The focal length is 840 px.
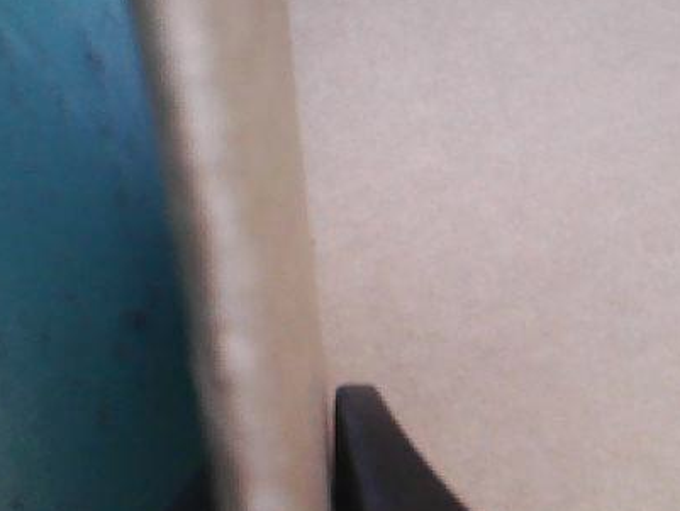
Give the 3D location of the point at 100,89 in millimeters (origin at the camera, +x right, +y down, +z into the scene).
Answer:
(-42, -29, 145)

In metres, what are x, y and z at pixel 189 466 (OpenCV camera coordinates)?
(-0.028, 0.039, 0.156)

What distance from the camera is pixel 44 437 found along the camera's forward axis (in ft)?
0.50

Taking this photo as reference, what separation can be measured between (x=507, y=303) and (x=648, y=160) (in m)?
0.04

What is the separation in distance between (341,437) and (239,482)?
0.01 meters

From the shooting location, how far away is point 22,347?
15.1 centimetres

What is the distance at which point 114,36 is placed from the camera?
0.14 m

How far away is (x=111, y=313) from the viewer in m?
0.15

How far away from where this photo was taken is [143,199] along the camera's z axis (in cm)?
14.9

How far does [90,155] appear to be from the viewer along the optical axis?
14.7 cm

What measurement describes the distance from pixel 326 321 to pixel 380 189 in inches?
1.00

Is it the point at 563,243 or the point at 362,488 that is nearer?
the point at 362,488

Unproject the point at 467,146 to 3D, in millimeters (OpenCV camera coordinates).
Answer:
(23, -20, 152)

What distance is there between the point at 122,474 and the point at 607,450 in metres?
0.09

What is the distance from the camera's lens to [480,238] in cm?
15.1

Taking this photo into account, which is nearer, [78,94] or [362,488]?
[362,488]

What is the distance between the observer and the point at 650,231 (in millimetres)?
154

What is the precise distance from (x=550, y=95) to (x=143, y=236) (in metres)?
0.08

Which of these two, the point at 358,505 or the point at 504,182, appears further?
the point at 504,182

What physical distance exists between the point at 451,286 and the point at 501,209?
0.02 m

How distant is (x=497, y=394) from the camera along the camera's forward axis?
0.503ft
